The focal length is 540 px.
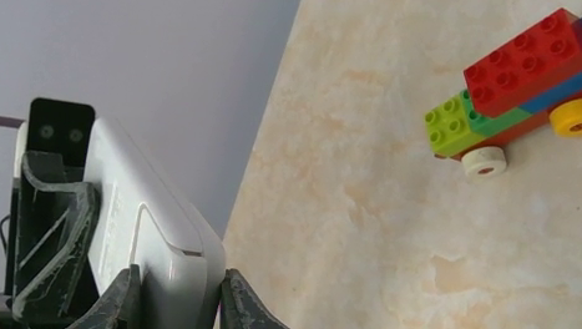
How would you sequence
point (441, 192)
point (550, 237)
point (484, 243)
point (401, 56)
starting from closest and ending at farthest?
point (550, 237) → point (484, 243) → point (441, 192) → point (401, 56)

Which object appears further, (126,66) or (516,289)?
(126,66)

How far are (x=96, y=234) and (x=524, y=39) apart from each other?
27.4cm

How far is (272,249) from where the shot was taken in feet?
1.99

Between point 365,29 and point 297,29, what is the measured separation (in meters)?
0.12

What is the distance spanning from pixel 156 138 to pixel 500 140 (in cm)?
40.6

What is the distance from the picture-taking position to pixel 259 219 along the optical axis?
63.6 centimetres

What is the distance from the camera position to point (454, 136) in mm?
394

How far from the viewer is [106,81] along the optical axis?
2.008 ft

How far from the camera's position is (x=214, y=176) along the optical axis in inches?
28.24

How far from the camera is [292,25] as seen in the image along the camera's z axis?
0.72m

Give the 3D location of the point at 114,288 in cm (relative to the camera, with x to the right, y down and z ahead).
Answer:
(-4.1, 2.8, 11.8)

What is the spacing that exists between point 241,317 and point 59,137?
10.10 inches

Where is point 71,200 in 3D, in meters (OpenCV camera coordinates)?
(-0.091, 0.014, 0.212)

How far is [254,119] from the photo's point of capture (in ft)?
2.39

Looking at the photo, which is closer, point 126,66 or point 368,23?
point 368,23

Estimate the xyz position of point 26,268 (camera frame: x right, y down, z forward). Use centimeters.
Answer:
(-12.2, 4.8, 23.1)

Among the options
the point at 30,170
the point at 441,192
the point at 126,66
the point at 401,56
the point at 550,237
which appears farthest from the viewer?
the point at 126,66

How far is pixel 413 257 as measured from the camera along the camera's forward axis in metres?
0.46

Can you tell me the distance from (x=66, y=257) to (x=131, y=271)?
0.292 ft

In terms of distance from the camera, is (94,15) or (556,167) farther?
(94,15)

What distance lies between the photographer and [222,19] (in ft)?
2.21

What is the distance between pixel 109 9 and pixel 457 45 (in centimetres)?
36.8
